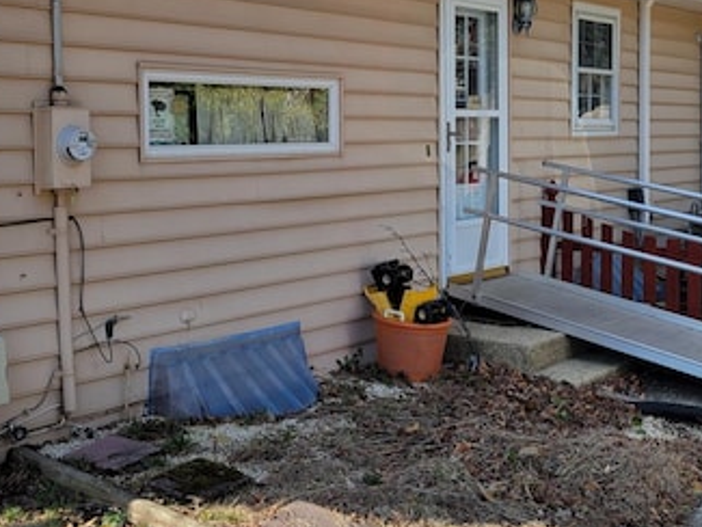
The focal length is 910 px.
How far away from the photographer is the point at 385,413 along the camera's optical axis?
4962 millimetres

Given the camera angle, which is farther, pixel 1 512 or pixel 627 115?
pixel 627 115

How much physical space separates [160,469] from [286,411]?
3.94ft

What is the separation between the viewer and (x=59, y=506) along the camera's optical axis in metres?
3.75

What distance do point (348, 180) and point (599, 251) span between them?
2.40 meters

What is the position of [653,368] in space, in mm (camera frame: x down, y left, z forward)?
(672, -1972, 6145)

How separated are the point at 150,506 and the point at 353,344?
252cm

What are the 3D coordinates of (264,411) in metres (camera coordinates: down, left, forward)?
(0.79, 0.47, 4.98)

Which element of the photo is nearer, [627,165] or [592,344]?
[592,344]

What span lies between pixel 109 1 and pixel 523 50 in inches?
152

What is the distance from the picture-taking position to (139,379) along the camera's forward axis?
4.69 meters

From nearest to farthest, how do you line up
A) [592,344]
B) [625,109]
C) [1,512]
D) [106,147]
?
[1,512], [106,147], [592,344], [625,109]

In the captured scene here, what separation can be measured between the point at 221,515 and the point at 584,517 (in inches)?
56.0

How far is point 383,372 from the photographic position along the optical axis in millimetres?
5784

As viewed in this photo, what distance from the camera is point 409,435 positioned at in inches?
181

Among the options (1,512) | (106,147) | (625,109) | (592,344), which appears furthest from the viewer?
(625,109)

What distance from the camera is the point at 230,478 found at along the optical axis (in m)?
3.88

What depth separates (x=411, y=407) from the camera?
5088 millimetres

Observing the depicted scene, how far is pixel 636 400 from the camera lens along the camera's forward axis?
17.7 feet

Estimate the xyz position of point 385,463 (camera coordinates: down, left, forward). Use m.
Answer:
(0.89, -0.15, 4.20)

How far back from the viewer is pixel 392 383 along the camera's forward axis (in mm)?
5625

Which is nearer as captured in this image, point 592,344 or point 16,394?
point 16,394

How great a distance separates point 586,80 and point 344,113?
3.29 meters
